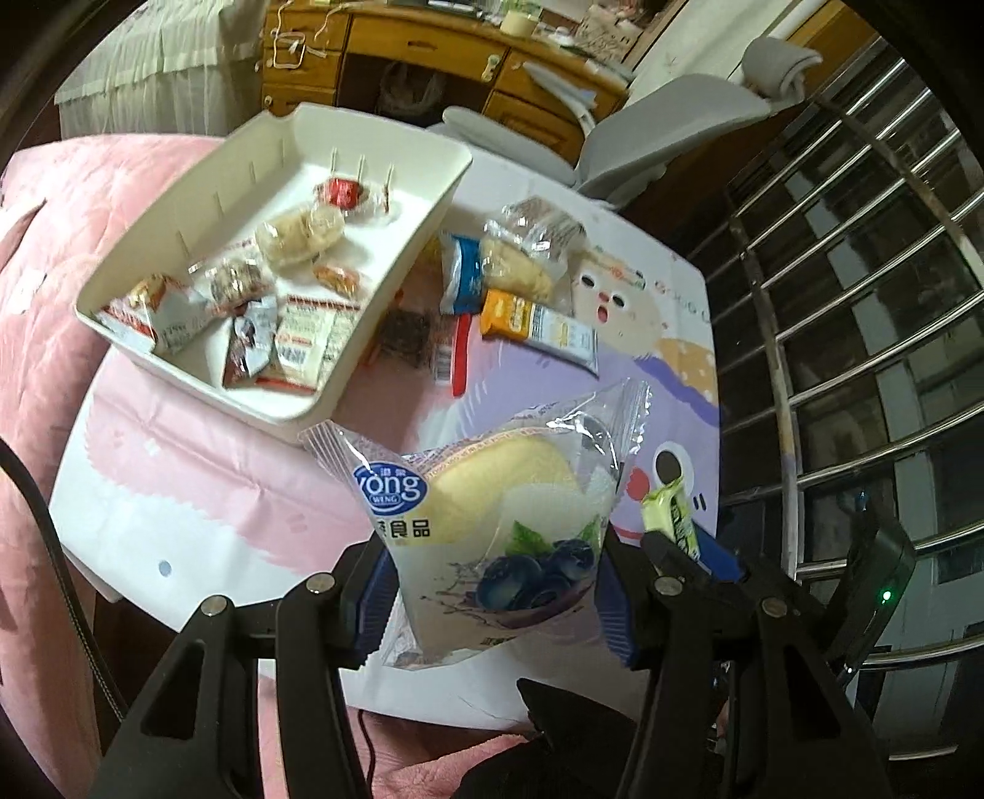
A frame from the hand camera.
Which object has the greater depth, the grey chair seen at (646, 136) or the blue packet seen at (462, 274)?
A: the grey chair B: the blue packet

A

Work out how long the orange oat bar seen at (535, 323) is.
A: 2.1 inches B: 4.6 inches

B

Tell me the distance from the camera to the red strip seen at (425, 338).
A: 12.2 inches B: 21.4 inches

A

